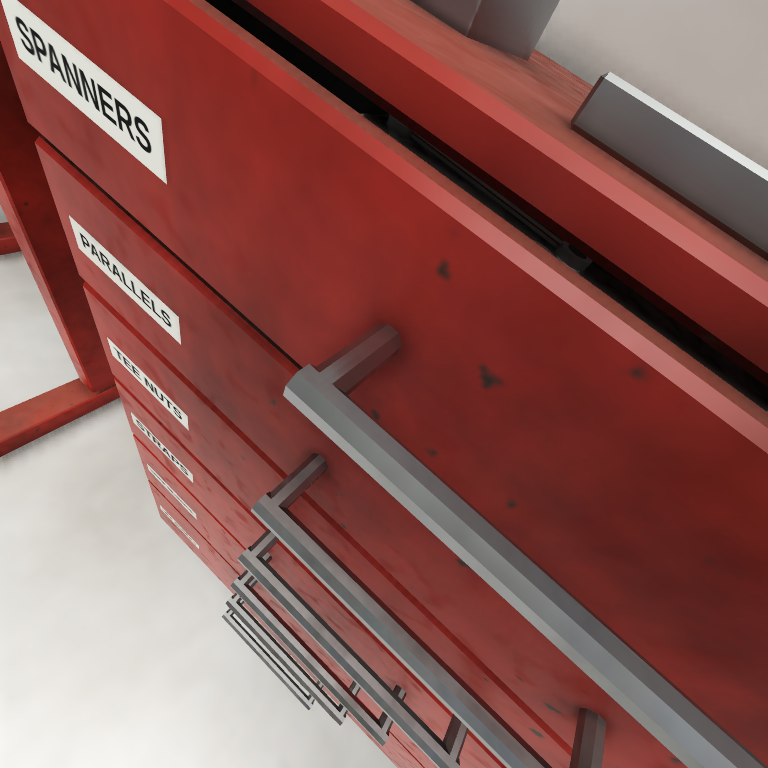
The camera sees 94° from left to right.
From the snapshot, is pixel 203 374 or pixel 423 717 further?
pixel 423 717

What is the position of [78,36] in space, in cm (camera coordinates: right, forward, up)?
(-11.3, 13.1, 12.8)

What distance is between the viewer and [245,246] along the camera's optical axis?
0.138 metres

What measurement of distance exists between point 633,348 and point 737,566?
0.067 metres

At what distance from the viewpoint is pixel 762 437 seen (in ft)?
0.249

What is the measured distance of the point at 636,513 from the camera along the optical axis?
10.1 cm

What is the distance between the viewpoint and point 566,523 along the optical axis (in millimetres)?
117

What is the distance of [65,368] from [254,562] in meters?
0.981

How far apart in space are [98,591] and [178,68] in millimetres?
896

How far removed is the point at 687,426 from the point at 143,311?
0.272 metres

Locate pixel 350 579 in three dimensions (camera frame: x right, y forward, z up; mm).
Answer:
(-15, 160, -88)

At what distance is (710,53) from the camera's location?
1.166 feet

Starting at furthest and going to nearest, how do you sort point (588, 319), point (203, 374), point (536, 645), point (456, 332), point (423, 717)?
point (423, 717), point (203, 374), point (536, 645), point (456, 332), point (588, 319)

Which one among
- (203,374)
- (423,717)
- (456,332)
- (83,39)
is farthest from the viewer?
(423,717)

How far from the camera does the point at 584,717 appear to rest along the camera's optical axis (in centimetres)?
16.6

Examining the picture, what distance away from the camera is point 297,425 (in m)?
0.187

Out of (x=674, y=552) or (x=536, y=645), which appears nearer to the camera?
(x=674, y=552)

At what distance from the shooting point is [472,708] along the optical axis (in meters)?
0.148

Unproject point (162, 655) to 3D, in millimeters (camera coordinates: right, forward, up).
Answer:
(-413, 660, -507)

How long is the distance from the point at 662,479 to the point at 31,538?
100.3 cm

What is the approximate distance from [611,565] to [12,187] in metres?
0.756

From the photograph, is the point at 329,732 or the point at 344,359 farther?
the point at 329,732

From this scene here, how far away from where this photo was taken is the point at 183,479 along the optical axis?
1.336ft
